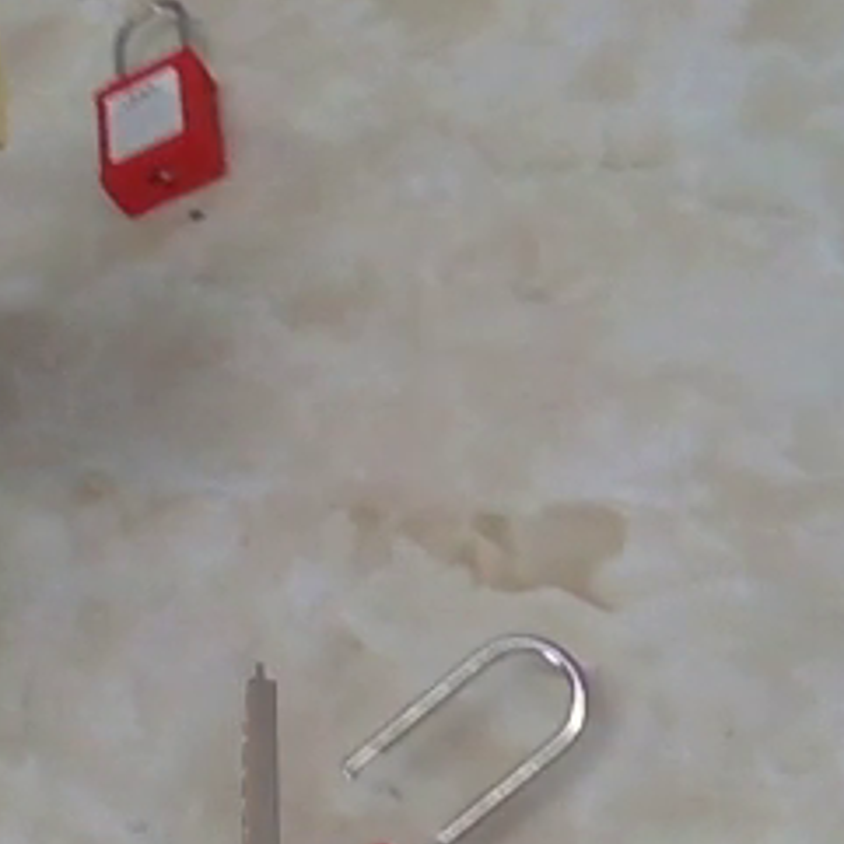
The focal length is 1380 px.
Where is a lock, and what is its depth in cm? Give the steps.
Location: (155, 110)
Endpoints: (100, 113), (219, 97)
Apparent span = √((219 − 100)² + (113 − 97)²) = 120 px
Actual span ≈ 4.1 cm
Depth = focal length × actual span ÷ apparent span = 1380 × 4.1 ÷ 120 = 47.1 cm
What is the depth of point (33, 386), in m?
0.456
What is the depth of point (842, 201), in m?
0.343
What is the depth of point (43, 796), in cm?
38.4
